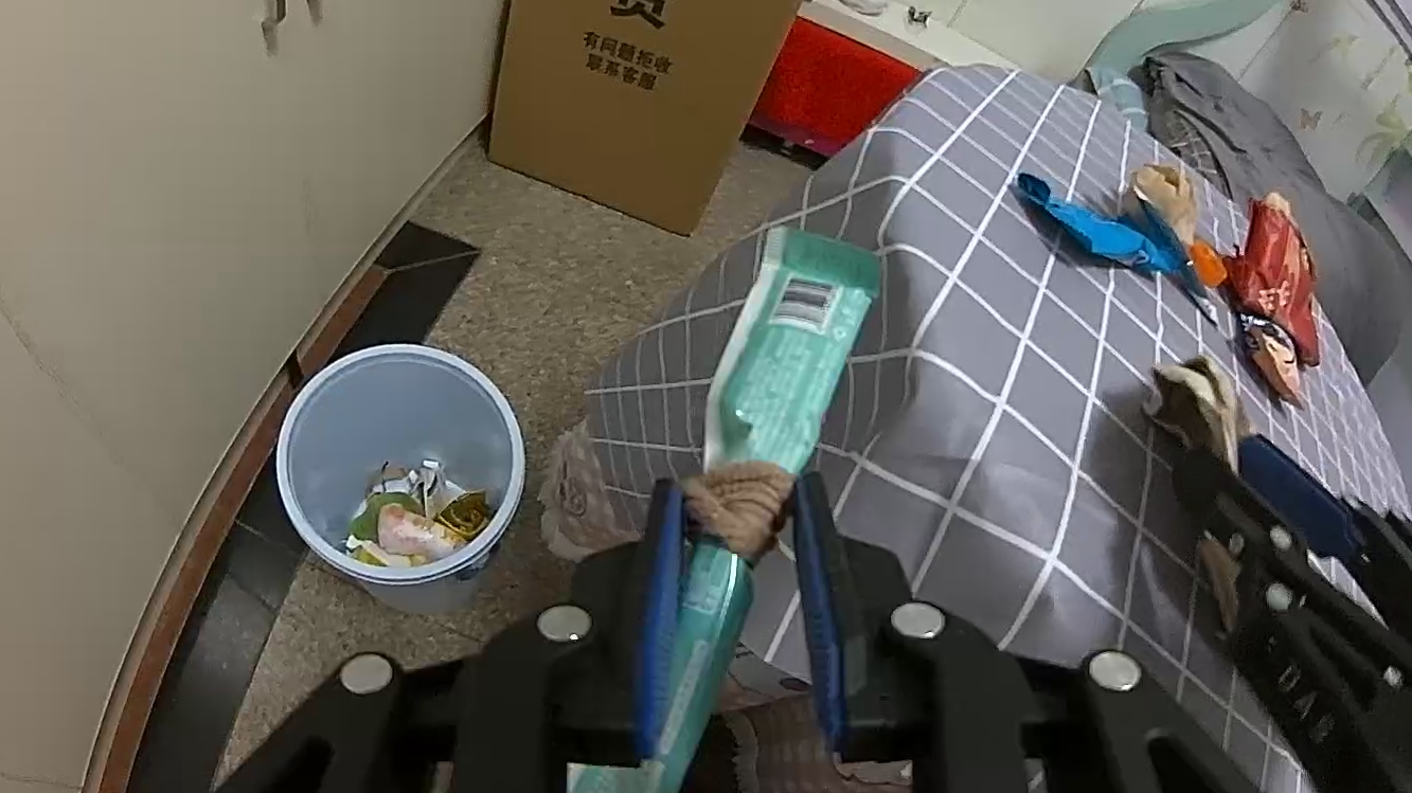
For the brown knotted wad at <739, 511> and the long green wrapper at <782, 358>, which is farther from the camera?
Answer:
the long green wrapper
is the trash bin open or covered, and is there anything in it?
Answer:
It's open at the top with some trash at the bottom.
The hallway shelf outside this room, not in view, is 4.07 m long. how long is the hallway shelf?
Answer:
4.07 m
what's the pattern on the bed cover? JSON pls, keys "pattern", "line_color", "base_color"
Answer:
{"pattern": "grid", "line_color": "white", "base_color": "grey"}
Ignore everything else; how wide is the brown knotted wad at <739, 511>?
Answer:
~1.8 centimeters
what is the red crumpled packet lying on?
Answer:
the bed cover
how far is it the blue trash bin at <400, 474> to the long green wrapper at <782, 358>
Answer:
~72.5 centimeters
